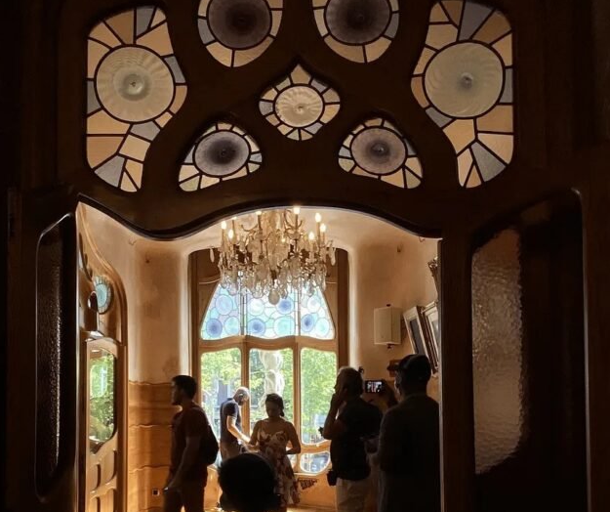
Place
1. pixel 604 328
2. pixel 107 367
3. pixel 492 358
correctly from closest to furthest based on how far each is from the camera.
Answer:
pixel 604 328 → pixel 492 358 → pixel 107 367

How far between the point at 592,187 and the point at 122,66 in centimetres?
174

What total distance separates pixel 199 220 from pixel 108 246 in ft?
16.3

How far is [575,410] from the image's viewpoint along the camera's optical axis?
2.57 metres

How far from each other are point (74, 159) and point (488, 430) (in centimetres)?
170

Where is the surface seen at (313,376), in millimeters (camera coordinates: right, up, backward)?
(99, -1382, -9527)

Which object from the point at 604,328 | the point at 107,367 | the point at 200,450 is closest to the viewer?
the point at 604,328

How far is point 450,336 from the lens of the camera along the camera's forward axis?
8.35 ft

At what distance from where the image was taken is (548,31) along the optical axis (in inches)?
112

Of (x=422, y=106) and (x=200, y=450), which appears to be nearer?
(x=422, y=106)

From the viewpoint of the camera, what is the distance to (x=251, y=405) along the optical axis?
953 centimetres

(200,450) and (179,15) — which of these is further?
(200,450)

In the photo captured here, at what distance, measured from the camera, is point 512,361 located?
8.89ft

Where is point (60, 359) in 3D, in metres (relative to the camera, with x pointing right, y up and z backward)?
(-0.89, -0.37, -2.99)

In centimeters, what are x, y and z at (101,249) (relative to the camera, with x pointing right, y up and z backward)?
(-182, 6, -742)

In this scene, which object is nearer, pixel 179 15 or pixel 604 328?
pixel 604 328

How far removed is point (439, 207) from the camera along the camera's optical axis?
2827 mm

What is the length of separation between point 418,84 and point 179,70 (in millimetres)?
867

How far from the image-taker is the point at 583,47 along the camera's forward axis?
9.09ft

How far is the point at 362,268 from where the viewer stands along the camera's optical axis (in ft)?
30.0

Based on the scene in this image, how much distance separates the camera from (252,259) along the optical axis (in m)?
7.92

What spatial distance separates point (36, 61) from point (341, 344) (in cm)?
676

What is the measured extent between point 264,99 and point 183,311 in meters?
6.33
